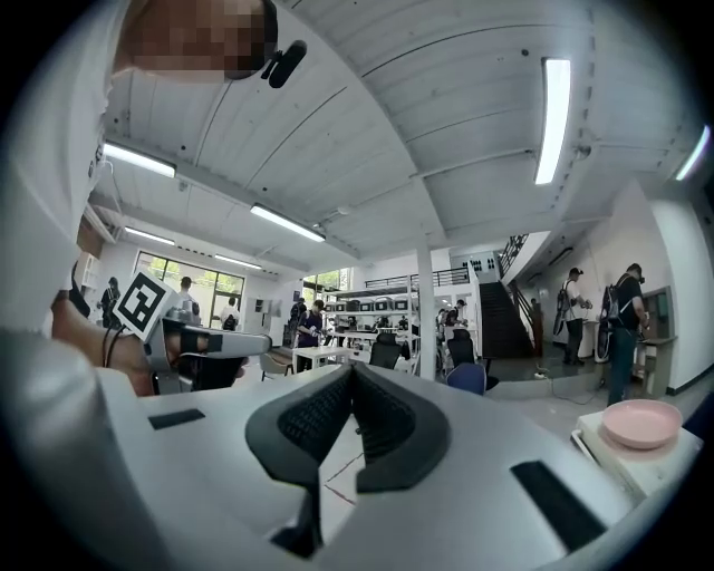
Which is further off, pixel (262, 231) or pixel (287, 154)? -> pixel (262, 231)
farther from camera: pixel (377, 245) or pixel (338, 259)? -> pixel (338, 259)
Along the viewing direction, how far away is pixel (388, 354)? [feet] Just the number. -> 7.0
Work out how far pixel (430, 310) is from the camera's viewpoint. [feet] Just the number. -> 9.0
